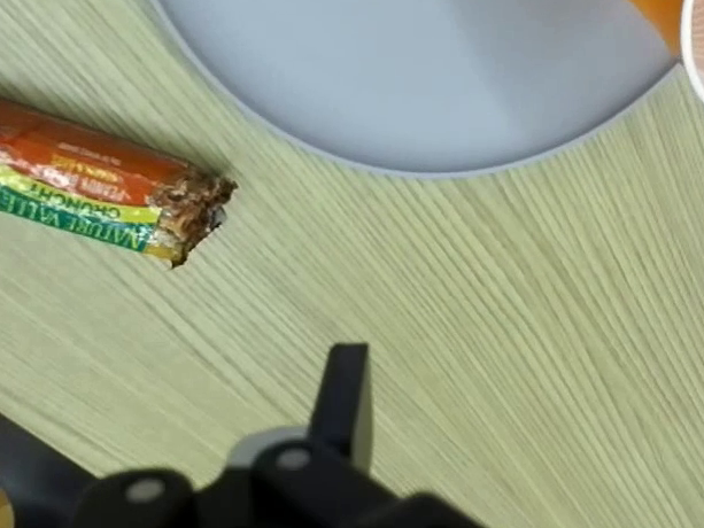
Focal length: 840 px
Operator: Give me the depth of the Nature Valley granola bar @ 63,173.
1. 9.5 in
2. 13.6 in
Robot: 2
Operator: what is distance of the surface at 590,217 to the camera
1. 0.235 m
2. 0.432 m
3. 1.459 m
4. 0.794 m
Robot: 2
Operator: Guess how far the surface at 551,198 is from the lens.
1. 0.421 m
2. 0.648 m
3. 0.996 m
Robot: 1
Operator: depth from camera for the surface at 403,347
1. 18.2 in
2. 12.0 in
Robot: 1
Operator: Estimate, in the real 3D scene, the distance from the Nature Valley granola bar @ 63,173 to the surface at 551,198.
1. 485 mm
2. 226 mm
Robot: 2
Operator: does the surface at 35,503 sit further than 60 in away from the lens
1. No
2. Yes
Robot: 1
